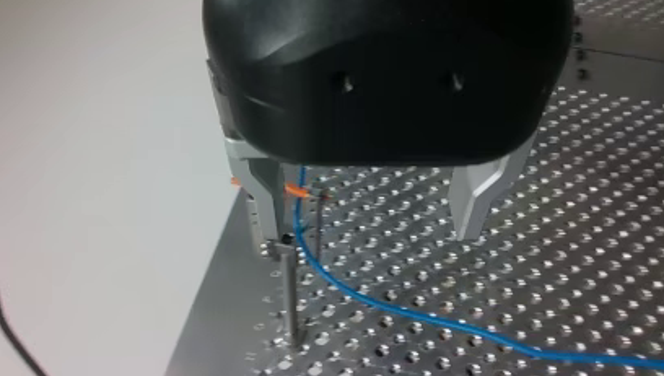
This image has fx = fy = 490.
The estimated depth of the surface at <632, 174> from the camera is 42.0 centimeters.
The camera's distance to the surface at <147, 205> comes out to 39.1 centimeters.
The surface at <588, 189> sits 41.0 centimeters from the camera.
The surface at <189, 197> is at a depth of 39.7 centimeters.
